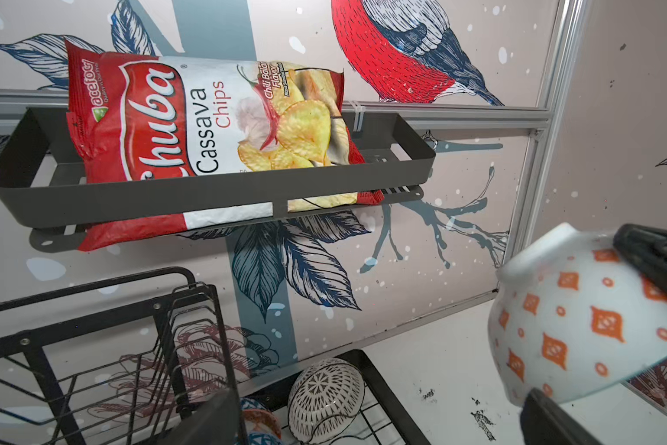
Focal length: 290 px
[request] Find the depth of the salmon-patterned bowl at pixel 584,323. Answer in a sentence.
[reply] The z-distance from the camera to the salmon-patterned bowl at pixel 584,323 is 12 centimetres.
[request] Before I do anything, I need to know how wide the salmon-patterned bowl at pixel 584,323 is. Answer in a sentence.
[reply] To grasp the salmon-patterned bowl at pixel 584,323, the gripper must open about 7 centimetres.
